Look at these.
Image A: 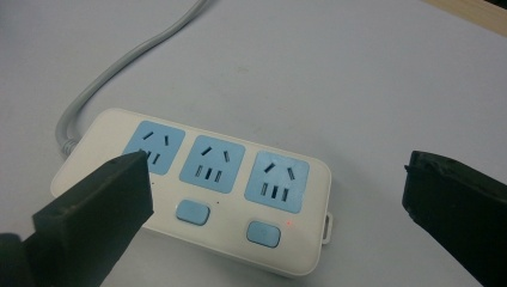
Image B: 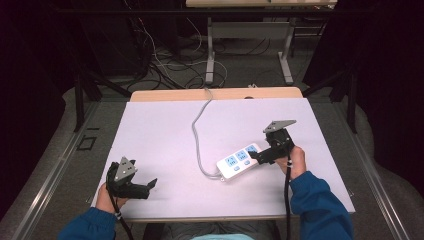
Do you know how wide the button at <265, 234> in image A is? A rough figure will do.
1 cm
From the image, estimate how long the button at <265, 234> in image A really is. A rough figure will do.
2 cm
